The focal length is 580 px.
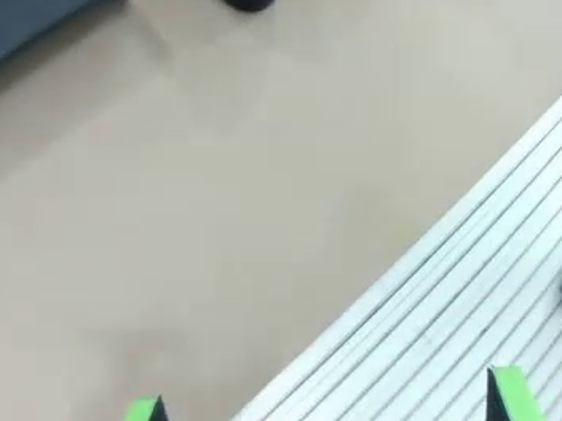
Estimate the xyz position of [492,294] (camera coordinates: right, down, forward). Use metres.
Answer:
(0.270, 0.107, 0.704)

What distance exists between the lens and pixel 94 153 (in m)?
0.488

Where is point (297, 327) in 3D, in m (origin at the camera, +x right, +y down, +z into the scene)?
(0.014, 0.102, 0.497)

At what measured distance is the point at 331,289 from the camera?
51.2 centimetres

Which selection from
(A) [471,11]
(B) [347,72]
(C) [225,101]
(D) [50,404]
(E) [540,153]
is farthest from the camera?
(E) [540,153]

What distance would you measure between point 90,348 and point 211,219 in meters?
0.152

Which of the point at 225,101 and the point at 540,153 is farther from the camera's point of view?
the point at 540,153

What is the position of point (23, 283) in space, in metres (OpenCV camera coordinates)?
(-0.216, 0.059, 0.451)

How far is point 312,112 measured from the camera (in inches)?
21.49

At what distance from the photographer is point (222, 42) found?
0.540 metres

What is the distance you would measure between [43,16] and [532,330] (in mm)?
675

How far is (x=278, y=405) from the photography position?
2.016ft

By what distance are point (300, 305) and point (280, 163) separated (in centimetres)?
13.0

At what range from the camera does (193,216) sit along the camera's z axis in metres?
0.497

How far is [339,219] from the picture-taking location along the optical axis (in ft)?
1.735

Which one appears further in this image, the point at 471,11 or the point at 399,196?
the point at 471,11

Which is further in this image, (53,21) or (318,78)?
(318,78)

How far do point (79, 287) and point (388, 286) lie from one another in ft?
1.196

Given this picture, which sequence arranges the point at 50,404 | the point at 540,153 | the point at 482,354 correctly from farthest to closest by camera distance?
the point at 540,153
the point at 482,354
the point at 50,404

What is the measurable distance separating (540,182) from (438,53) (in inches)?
11.20

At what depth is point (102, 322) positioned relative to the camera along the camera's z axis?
0.460 metres

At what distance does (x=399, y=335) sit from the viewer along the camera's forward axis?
0.663 metres

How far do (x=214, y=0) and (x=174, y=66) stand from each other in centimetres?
8.4
